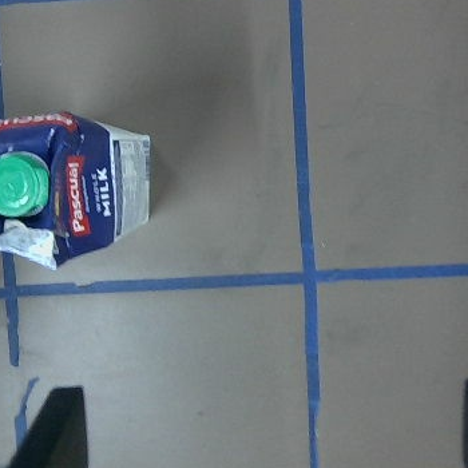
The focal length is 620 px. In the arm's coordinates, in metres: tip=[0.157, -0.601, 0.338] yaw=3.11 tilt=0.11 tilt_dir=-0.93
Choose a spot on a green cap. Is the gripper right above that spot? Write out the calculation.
Green cap: pixel (15, 182)
Going straight down, the gripper lands at: (271, 242)
Offset right in the image ≈ -0.126 m
Offset up in the image ≈ 0.055 m
Image right, in the arm's axes = (cos(yaw), sin(yaw)) = (cos(3.11), sin(3.11)) = (-1.000, 0.032)
Image up, in the arm's axes = (-sin(yaw), cos(yaw)) = (-0.032, -1.000)
Move = offset right × image right + offset up × image up = -0.126 × (-1.000, 0.032) + 0.055 × (-0.032, -1.000) = (0.124, -0.059) m
Goal = tip + move = (0.157, -0.601) + (0.124, -0.059) = (0.281, -0.660) m
Distance to move = √(0.124² + (-0.059)²) = 0.137 m
Lined up (within 0.02 m)? 0.137 ≥ 0.02, so no
